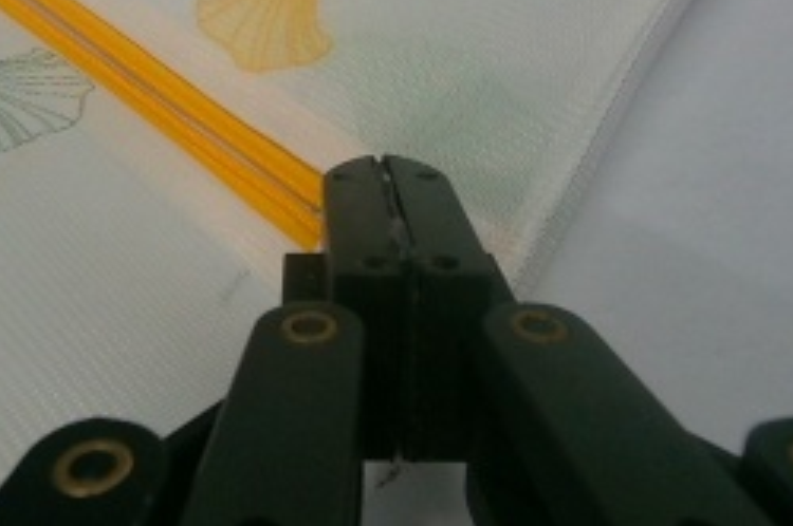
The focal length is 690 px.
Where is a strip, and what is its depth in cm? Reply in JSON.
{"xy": [264, 172], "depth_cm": 10.4}
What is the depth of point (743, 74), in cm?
9.8
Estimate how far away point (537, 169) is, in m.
0.09
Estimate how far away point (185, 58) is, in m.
0.12
